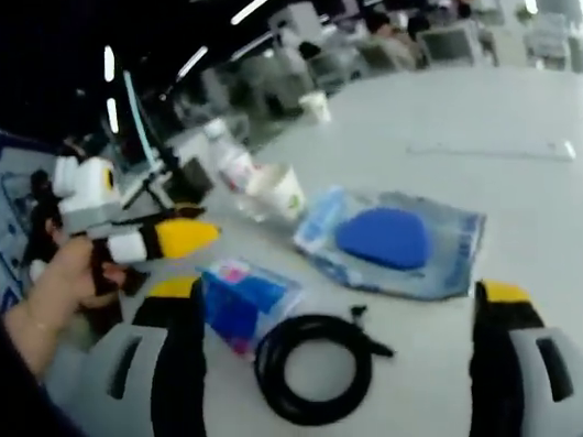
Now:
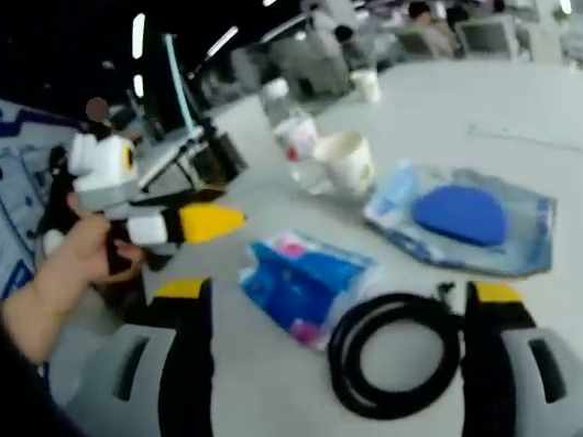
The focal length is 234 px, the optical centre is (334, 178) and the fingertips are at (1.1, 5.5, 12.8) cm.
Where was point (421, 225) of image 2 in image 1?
[344, 249]
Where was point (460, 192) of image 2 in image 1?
[385, 214]
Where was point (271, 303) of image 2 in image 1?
[216, 321]
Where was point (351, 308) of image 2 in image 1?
[274, 328]
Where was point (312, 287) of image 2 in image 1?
[245, 308]
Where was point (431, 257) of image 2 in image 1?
[349, 281]
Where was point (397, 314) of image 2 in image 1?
[314, 333]
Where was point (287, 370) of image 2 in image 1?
[231, 379]
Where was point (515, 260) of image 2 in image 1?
[432, 283]
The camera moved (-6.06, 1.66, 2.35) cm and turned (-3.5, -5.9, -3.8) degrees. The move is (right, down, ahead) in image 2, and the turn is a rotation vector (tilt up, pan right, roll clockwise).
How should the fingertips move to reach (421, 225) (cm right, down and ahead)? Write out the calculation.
Match in image 1: (344, 249)
Lens distortion: too large to triangulate
Depth ≈ 23.2 cm
Right of the camera ≈ 9.2 cm
Down from the camera ≈ 4.9 cm
From the fingertips = (right, down, depth) - fingertips = (9.2, 4.9, 23.2) - (1.1, 5.5, 12.8) = (8.1, -0.6, 10.4) cm
Between the fingers? no
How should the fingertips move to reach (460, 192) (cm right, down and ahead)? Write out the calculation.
Match in image 1: (385, 214)
Lens distortion: too large to triangulate
Depth ≈ 24.0 cm
Right of the camera ≈ 14.4 cm
Down from the camera ≈ 1.5 cm
From the fingertips = (right, down, depth) - fingertips = (14.4, 1.5, 24.0) - (1.1, 5.5, 12.8) = (13.3, -4.0, 11.2) cm
Between the fingers? no
